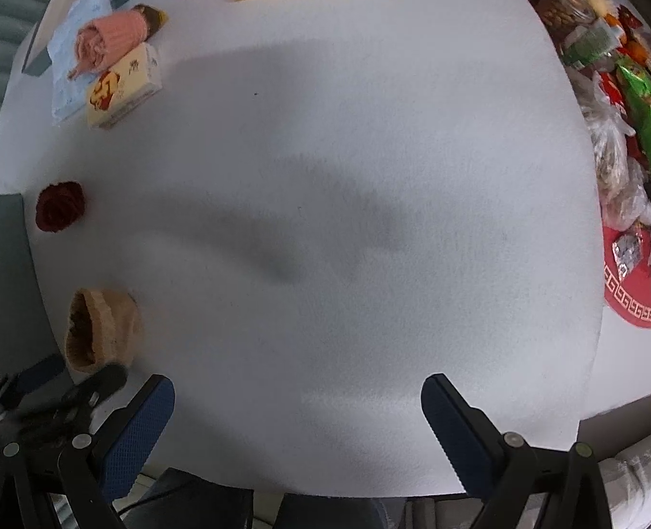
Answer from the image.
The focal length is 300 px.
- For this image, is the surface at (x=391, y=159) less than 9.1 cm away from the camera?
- no
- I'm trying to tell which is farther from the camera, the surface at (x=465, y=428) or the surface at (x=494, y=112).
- Probably the surface at (x=494, y=112).
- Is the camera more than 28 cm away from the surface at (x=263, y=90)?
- no
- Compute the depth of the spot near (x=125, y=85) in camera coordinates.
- Somewhere near 16.3 cm.
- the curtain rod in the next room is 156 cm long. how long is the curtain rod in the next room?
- 156 cm
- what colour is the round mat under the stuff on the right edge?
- red with a pale patterned border
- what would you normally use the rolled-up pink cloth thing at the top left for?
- it looks like a small towel, so it'd be for drying or wiping things.
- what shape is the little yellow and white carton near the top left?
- it's a rectangular box.
